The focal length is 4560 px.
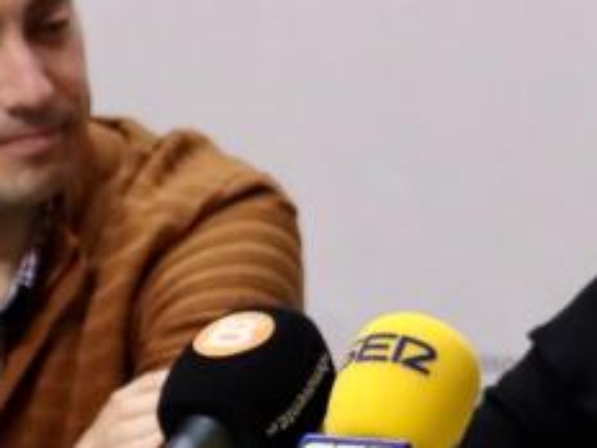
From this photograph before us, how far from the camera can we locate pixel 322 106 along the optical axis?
7.41 meters

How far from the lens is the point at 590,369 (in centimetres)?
552

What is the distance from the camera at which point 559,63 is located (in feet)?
23.6

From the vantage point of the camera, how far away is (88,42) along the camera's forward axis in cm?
758

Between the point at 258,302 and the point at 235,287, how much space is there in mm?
42

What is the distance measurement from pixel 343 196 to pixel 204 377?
12.9 feet

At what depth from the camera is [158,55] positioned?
753 cm

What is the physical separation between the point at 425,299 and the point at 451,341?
3.74 m

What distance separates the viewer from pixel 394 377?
136 inches

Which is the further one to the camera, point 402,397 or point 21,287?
point 21,287

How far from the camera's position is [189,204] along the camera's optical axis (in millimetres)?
6240

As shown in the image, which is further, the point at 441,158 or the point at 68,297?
the point at 441,158

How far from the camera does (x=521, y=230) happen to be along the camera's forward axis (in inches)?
287

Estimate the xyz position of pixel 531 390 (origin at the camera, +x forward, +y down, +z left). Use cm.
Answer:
(556, 20, -28)

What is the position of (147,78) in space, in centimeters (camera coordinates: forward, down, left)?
(753, -24, 25)

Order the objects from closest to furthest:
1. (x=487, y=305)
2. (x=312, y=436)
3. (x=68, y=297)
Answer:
(x=312, y=436) → (x=68, y=297) → (x=487, y=305)

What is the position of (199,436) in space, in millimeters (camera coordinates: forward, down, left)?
(3466, 161, 75)

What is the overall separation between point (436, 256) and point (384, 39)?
36 cm

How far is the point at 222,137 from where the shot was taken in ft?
24.5

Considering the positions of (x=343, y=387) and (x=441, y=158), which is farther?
(x=441, y=158)

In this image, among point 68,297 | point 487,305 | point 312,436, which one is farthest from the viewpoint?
point 487,305

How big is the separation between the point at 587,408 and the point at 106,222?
3.55 ft

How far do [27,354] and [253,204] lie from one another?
378mm
